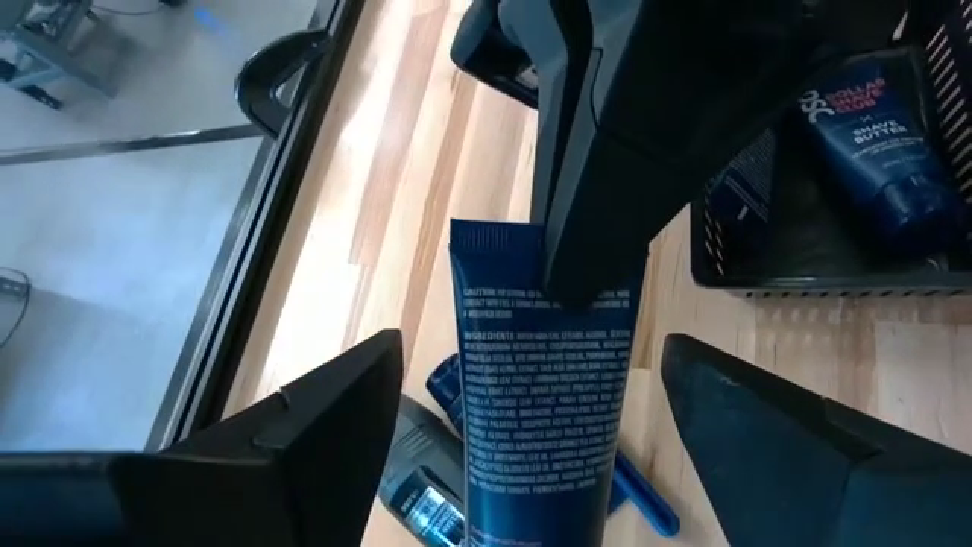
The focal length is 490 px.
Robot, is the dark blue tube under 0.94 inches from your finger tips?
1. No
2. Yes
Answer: 2
